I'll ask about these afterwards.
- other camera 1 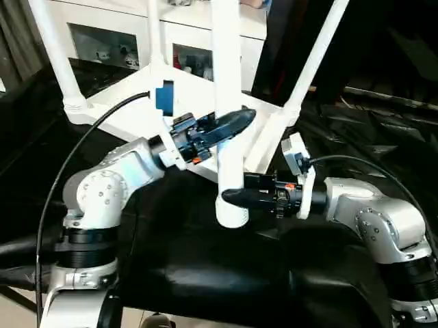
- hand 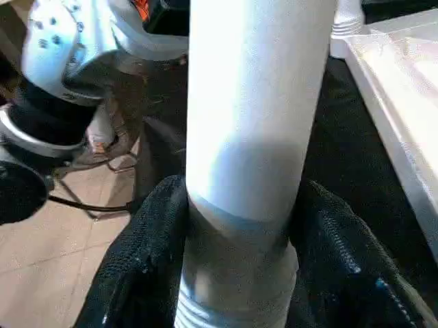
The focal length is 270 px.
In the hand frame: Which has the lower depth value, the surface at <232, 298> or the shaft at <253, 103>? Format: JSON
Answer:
{"value": "shaft at <253, 103>"}
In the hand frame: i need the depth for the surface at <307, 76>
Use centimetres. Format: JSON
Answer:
{"value_cm": 7.0}
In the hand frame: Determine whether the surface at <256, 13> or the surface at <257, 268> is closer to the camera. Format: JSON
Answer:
{"value": "surface at <256, 13>"}
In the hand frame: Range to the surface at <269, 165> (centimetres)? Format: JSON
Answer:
{"value_cm": 7.6}
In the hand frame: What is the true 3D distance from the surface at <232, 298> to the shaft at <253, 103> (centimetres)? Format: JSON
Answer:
{"value_cm": 6.5}
